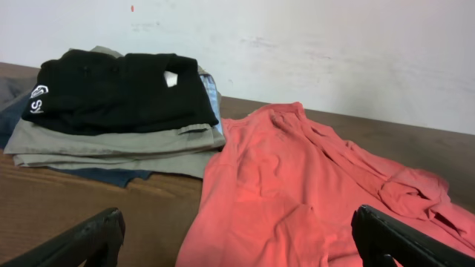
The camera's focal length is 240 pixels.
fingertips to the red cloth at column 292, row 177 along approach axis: 243mm
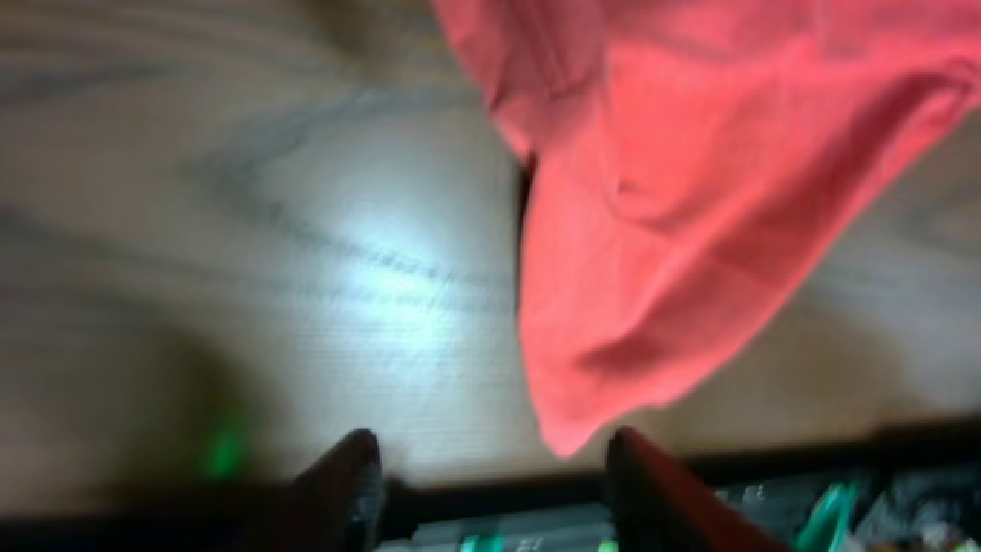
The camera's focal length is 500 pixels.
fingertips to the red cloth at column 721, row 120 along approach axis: 125mm
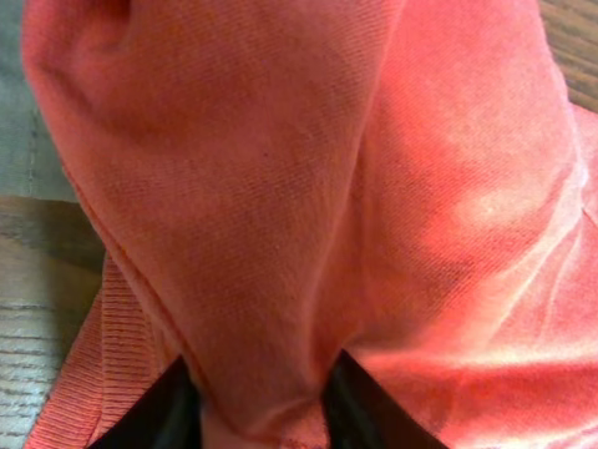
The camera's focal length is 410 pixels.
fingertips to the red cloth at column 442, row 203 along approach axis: 28mm
